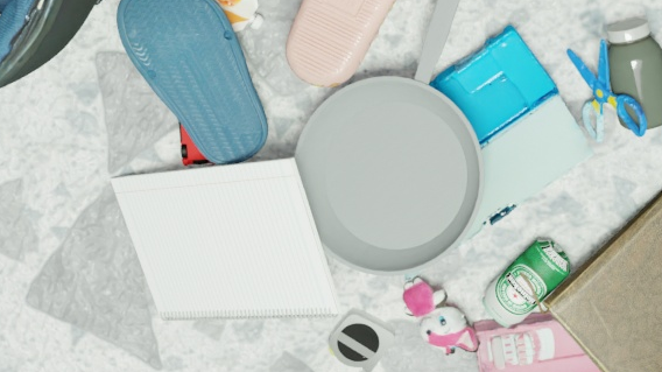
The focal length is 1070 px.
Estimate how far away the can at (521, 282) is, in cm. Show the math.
Edges: (491, 318), (561, 248)
Actual size ≈ 10.9 cm
Apparent size = sqrt((561 - 491)^2 + (318 - 248)^2) = 99 px
Distance = focal length * actual size / apparent size = 1070 * 10.9 / 99 = 117.8 cm
